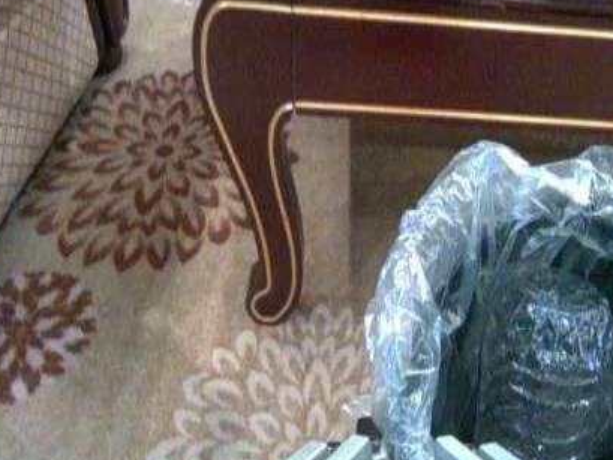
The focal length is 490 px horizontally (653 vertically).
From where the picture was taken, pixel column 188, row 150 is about 113 cm away.
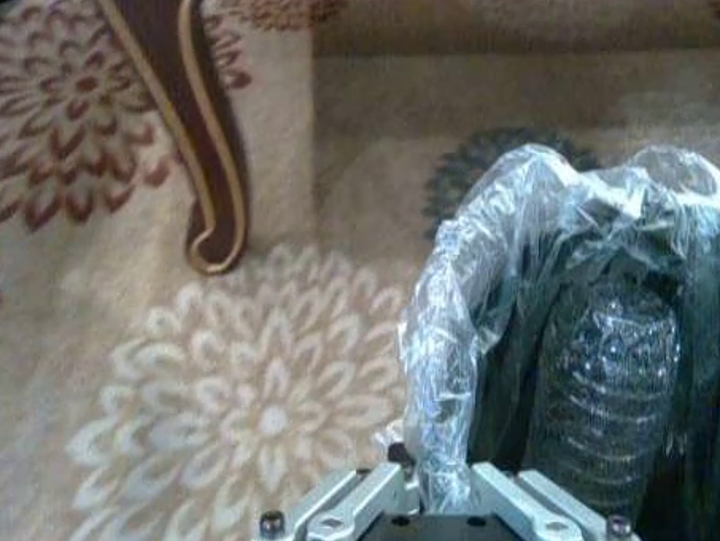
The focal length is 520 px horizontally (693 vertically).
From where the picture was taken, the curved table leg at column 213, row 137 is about 63 cm away.
